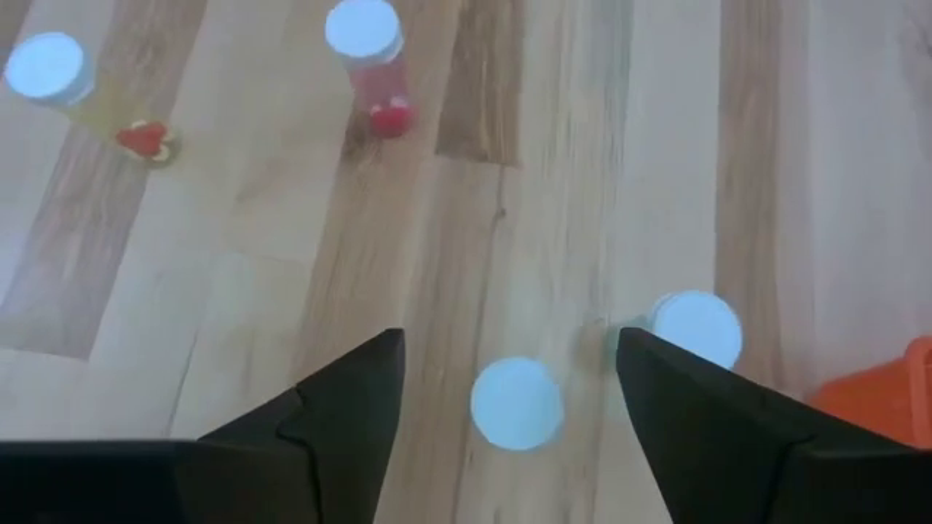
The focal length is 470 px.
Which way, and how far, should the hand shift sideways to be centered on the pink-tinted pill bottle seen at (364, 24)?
Best guess: 5 cm left.

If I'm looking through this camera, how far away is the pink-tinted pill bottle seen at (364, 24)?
17 cm.

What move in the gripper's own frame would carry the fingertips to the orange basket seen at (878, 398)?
The move is 13 cm right, 4 cm down and 4 cm forward.

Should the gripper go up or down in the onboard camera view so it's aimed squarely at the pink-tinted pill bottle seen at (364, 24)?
Up in the wrist-cam view.

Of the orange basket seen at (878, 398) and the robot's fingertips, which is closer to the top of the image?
The robot's fingertips are nearer the top of the image than the orange basket seen at (878, 398).

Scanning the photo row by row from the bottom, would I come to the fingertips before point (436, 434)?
No.

